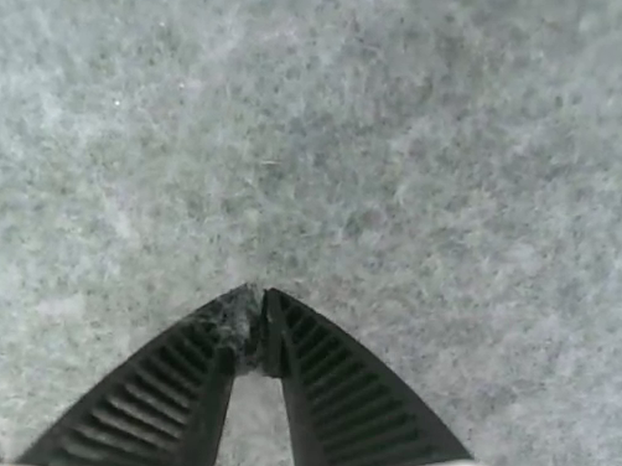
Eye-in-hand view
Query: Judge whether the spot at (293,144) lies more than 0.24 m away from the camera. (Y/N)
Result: N
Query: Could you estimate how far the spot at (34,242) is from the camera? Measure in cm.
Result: About 13.1 cm
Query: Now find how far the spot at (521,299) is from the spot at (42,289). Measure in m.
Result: About 0.118 m
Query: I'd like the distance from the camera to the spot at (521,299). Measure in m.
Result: About 0.146 m
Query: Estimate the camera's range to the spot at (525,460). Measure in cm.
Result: About 15.7 cm
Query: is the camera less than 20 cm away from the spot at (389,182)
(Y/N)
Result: Y
